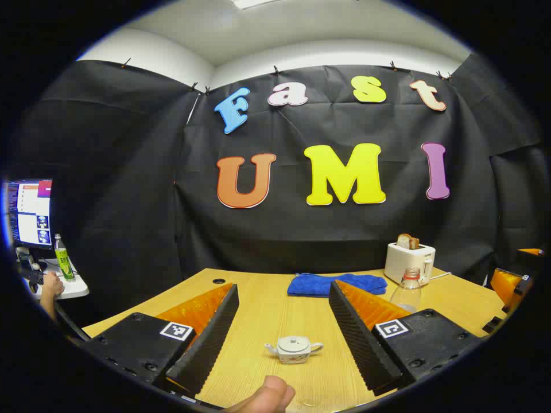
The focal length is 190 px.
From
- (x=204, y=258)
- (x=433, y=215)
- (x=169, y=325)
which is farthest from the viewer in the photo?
(x=204, y=258)

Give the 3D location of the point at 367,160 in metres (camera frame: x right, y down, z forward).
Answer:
(0.405, -0.232, 0.717)

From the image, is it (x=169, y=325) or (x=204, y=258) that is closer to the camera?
(x=169, y=325)

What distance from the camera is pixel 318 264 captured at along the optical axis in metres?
0.728

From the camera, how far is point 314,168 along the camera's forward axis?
773 millimetres

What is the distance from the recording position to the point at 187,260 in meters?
0.869

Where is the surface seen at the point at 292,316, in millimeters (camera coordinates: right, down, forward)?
(42, 342, 416)

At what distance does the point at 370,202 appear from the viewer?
2.286 feet

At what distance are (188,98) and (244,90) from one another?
0.415 m

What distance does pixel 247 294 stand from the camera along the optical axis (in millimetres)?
564

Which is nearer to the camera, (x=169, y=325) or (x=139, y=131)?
(x=169, y=325)

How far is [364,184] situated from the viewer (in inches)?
27.94

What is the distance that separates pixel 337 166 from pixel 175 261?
3.184ft

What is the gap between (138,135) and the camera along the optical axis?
0.683 metres

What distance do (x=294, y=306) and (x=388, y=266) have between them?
1.323 ft

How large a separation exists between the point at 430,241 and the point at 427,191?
0.867 ft

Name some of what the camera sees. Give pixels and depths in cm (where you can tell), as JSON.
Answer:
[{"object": "folded blue cloth", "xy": [314, 286], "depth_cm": 57.2}, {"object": "pale wooden table", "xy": [264, 310], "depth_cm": 45.7}, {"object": "small white ceramic teapot", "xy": [294, 349]}]

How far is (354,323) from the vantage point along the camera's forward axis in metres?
0.079
